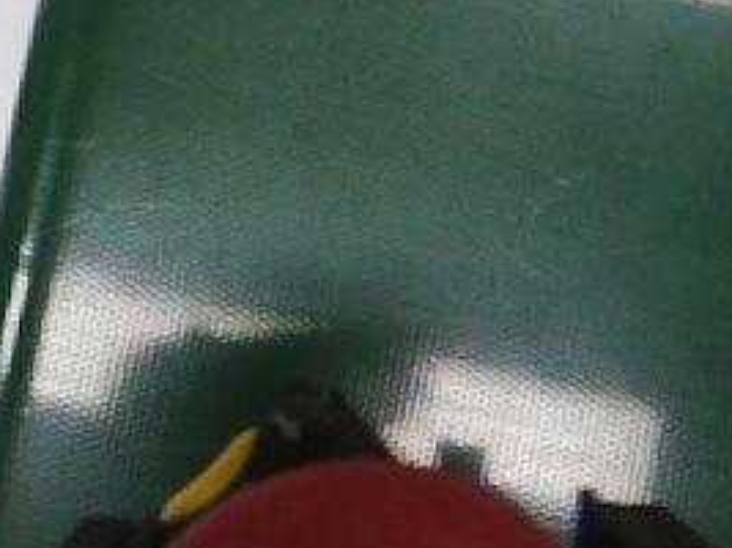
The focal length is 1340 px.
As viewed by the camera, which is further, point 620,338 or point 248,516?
point 620,338

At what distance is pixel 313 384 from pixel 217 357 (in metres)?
0.013

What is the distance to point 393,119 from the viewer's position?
182 mm

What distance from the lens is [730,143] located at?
0.184m

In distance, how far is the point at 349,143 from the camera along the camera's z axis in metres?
0.182

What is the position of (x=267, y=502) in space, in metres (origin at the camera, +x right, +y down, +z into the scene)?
(-0.008, 0.018, 0.103)

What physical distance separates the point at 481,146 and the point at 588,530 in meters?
0.071

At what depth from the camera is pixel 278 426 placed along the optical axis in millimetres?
152

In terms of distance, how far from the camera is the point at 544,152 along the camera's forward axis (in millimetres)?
183

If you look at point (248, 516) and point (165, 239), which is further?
point (165, 239)

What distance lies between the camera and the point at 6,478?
17.7cm

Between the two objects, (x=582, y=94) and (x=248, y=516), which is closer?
(x=248, y=516)

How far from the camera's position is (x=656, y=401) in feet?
0.594

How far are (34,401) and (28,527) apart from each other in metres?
0.016

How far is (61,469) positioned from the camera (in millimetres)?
177

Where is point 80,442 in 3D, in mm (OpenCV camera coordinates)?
(-38, 22, 177)

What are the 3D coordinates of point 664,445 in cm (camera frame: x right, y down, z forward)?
(4.0, 2.3, 18.1)

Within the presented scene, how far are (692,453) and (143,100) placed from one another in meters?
0.088

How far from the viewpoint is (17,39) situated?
0.249 m

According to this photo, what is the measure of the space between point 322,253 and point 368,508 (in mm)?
81
